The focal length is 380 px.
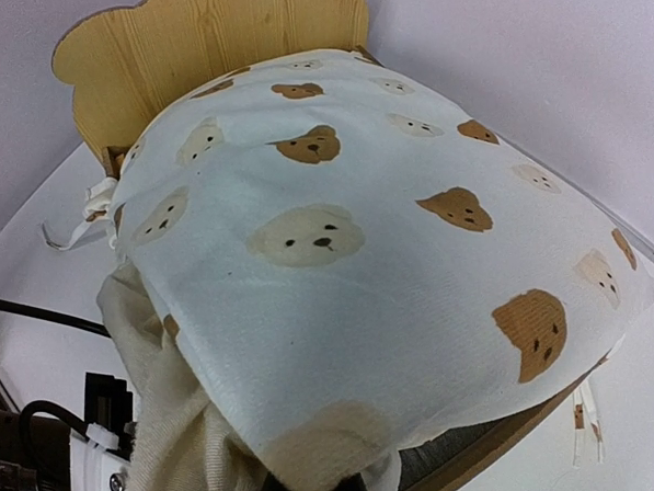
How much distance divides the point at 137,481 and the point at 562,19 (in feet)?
1.767

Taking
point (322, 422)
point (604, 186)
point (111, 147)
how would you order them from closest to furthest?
point (322, 422) → point (111, 147) → point (604, 186)

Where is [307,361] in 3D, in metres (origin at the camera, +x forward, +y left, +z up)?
(0.104, 0.006, -0.033)

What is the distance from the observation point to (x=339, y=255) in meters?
0.138

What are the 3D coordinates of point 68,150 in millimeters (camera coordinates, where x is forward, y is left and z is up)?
(529, 444, 163)

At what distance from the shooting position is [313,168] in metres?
0.177

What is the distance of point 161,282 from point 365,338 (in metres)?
0.074

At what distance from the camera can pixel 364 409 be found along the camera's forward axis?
0.094 meters

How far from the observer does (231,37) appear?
14.72 inches

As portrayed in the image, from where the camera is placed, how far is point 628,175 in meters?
0.429

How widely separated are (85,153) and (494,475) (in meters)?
0.725

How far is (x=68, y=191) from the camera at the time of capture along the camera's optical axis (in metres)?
0.483

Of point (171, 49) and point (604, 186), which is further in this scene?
point (604, 186)

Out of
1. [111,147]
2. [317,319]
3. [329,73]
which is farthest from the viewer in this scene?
[111,147]

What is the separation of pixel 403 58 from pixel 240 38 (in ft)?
0.947

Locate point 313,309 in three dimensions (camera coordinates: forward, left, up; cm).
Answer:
(11.9, 0.4, -2.0)

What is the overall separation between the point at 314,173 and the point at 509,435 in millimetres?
264

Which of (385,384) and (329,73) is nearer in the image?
(385,384)

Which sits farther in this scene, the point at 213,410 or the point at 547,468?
the point at 547,468

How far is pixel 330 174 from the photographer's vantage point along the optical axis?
0.574 ft

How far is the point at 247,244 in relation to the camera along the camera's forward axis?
0.140m

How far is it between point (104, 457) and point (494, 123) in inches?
24.46

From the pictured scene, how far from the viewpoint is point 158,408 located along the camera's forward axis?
9.6 centimetres
